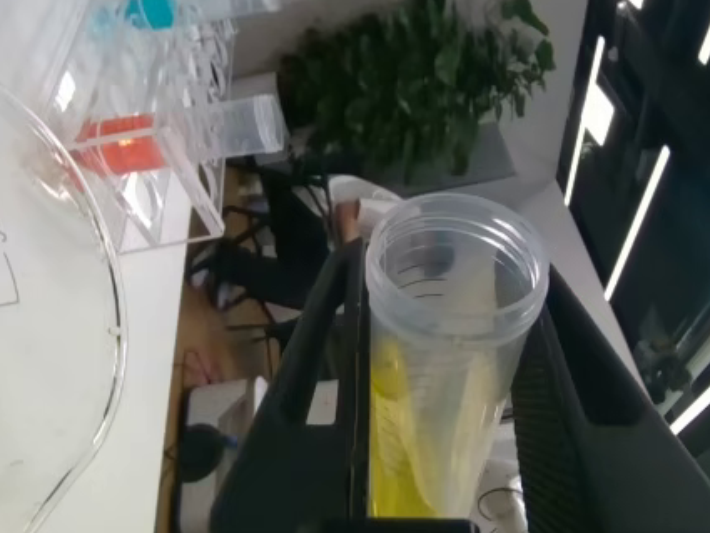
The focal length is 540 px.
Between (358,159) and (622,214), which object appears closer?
(358,159)

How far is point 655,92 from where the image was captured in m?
4.280

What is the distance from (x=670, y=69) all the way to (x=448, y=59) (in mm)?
2502

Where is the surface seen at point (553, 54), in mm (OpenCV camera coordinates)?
(1166, -1237, 3119)

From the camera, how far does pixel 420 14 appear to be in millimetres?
2685

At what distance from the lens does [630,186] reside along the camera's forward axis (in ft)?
15.680

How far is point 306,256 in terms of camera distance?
2.417 metres

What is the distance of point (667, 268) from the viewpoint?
14.319 feet

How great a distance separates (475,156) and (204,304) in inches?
78.35

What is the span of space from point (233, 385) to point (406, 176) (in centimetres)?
169.4

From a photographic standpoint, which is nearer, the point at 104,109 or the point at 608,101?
the point at 104,109

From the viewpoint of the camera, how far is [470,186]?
347.6 cm

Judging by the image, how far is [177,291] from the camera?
0.432m

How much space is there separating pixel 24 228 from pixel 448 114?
2.959 m

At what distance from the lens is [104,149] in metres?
0.301

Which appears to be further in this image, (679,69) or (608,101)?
(608,101)

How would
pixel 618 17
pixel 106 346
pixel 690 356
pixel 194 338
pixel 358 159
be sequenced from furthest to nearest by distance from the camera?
pixel 618 17
pixel 690 356
pixel 358 159
pixel 194 338
pixel 106 346

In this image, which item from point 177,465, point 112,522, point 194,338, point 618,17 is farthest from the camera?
point 618,17

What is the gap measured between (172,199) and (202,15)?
14.6 cm

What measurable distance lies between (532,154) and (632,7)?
76.66 inches

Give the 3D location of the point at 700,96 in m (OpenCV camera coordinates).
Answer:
(2.529, -1.245, 3.800)

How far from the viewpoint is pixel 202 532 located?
1.726 metres

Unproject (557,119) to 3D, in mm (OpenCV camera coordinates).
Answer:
(1362, -984, 3572)
